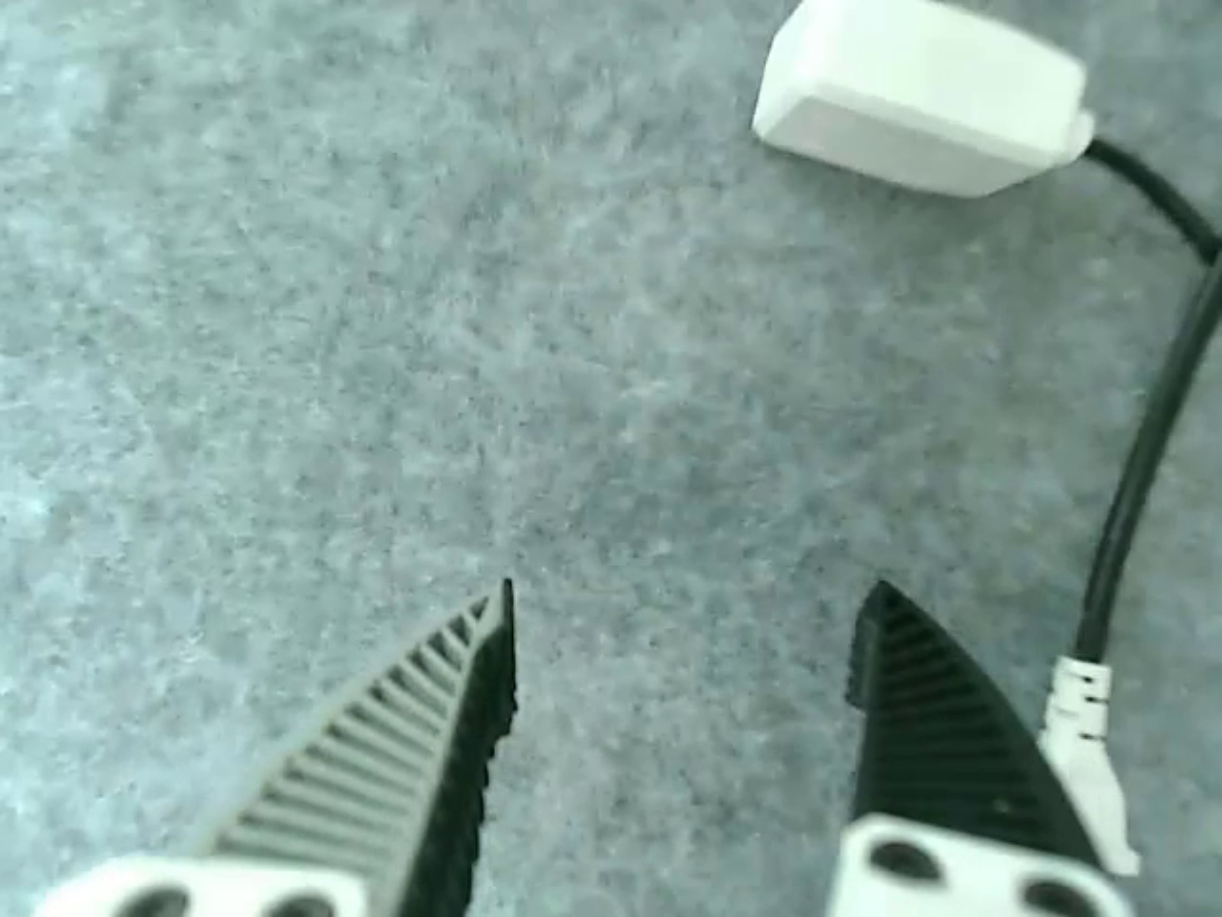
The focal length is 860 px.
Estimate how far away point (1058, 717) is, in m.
0.17
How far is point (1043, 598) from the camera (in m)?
0.17
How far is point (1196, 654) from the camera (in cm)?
17.6
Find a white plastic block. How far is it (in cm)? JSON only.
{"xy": [919, 94], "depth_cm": 14.4}
